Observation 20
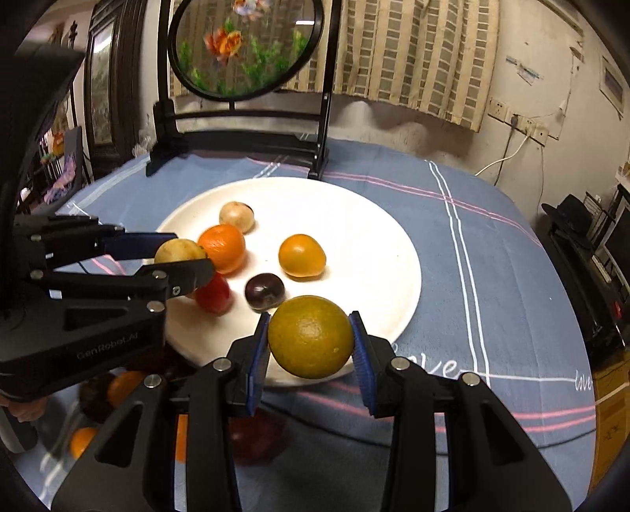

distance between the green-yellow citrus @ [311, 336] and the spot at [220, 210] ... 20.6 cm.
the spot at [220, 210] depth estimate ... 25.1 cm.
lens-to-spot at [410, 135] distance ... 85.9 cm.
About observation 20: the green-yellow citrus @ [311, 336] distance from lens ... 9.2 cm.
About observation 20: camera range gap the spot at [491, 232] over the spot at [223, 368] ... 21.7 cm.
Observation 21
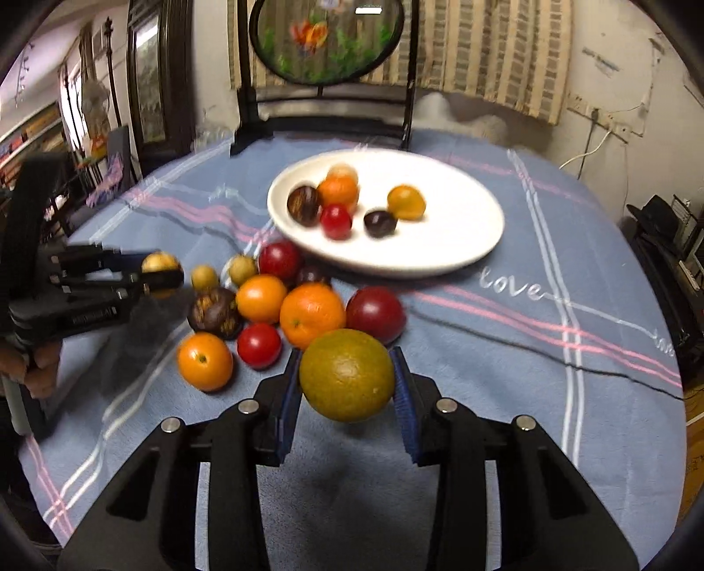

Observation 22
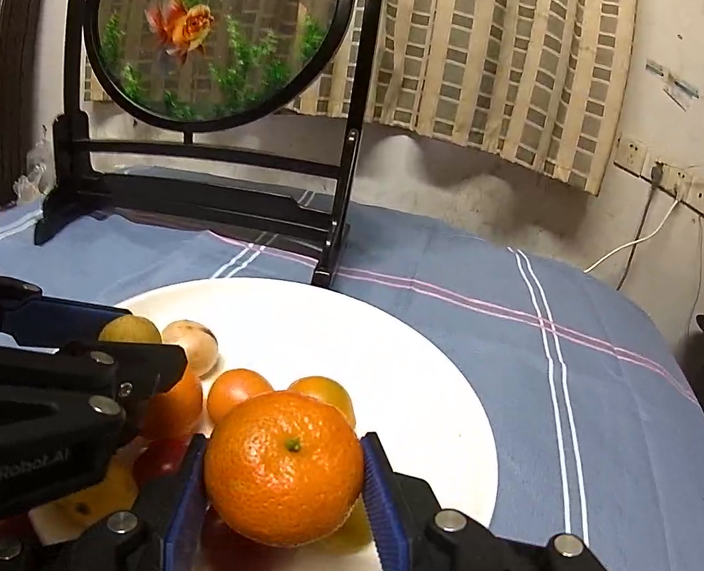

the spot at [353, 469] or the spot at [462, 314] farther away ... The spot at [462, 314].
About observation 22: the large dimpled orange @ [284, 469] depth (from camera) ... 8.8 cm.
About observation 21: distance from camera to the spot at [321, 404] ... 9.3 cm.
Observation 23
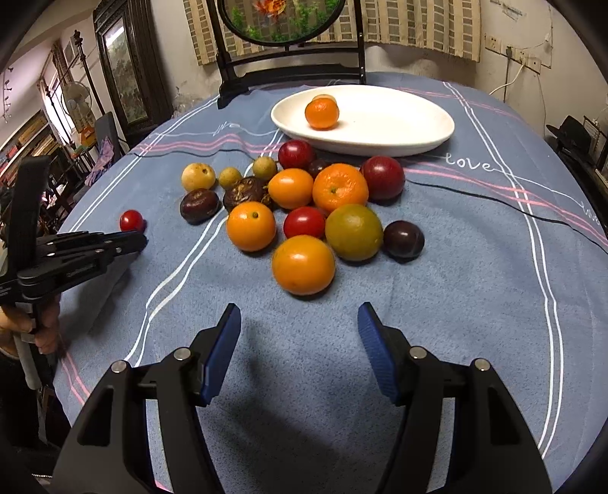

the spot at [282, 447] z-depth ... 8.8 cm.
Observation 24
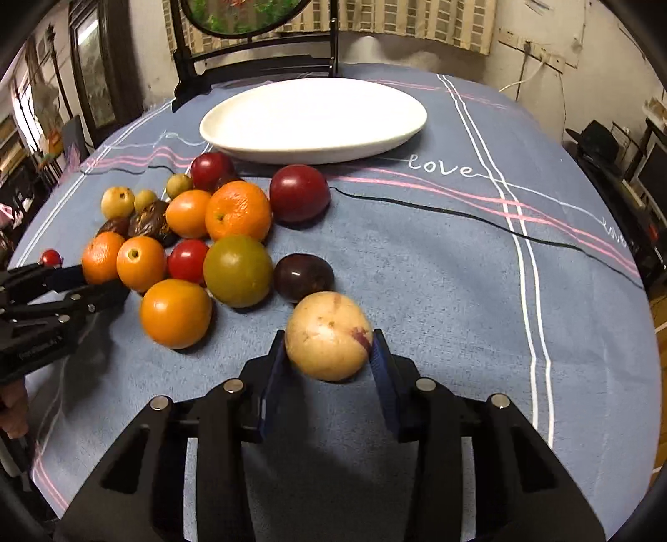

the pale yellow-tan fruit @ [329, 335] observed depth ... 10.2 cm.
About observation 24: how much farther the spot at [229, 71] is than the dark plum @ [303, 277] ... 26.8 cm.
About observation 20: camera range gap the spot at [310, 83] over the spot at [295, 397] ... 56.6 cm.
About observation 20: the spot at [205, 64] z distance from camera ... 30.1 cm.
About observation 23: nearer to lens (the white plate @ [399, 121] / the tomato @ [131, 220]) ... The tomato.
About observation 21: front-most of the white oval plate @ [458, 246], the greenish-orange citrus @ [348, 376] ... The greenish-orange citrus.
